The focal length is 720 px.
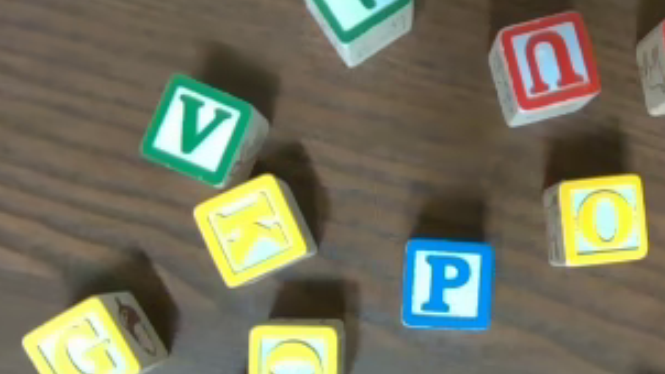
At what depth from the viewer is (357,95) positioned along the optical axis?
0.919 feet

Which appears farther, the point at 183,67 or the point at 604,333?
the point at 183,67

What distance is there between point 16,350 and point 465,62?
20.1 cm

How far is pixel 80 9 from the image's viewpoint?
0.293 metres

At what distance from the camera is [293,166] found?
28.0 centimetres

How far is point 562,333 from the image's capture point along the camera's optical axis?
0.264 meters

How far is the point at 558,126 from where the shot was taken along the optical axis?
0.890ft

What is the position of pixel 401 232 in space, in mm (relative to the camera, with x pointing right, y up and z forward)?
(27, -17, 273)

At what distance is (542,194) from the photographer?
0.269m

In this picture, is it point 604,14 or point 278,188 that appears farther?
point 604,14

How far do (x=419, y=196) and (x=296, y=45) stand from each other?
0.243 feet

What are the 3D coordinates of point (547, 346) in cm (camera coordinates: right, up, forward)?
(8.3, -6.1, 26.4)

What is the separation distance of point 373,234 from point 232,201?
56mm

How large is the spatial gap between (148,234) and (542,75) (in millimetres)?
156

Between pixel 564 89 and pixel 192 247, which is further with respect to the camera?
pixel 192 247

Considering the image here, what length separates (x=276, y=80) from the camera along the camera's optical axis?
0.931 ft

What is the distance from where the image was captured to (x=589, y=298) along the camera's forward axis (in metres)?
0.264

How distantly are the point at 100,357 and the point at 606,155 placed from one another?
197mm

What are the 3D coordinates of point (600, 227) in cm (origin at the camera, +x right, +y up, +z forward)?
(9.2, -1.4, 23.7)

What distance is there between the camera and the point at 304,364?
24.2 cm

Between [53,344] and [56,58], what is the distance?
10.9 centimetres
